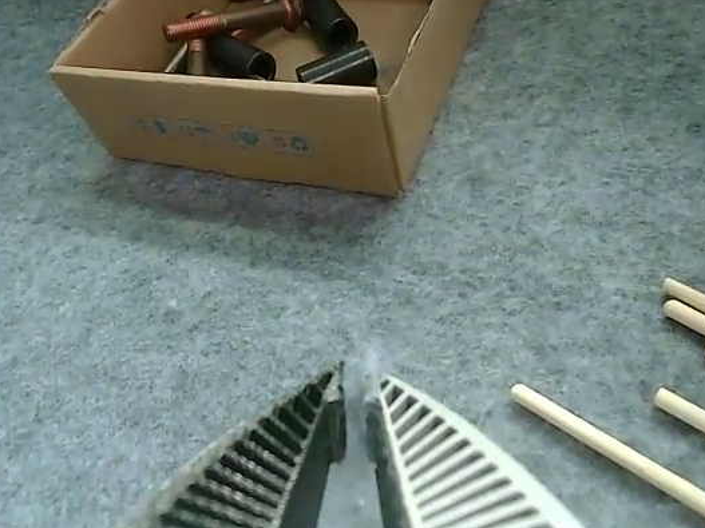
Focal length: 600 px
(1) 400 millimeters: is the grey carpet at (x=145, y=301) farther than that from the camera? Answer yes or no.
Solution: no
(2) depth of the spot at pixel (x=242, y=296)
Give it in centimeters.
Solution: 23.4 centimeters
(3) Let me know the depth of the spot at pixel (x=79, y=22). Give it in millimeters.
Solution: 385 millimeters
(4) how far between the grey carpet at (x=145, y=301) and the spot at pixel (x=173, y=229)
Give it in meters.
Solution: 0.036 meters
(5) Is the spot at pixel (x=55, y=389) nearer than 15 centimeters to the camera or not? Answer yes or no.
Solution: no
